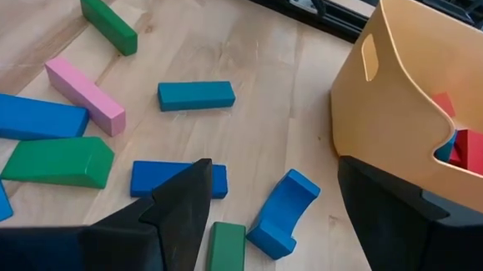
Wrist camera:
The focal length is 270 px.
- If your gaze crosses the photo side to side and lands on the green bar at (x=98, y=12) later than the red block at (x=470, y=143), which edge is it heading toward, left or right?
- Left
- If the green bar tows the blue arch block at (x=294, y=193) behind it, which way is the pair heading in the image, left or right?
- Left
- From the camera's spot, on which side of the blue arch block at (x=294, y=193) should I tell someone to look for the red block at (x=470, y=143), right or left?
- Right
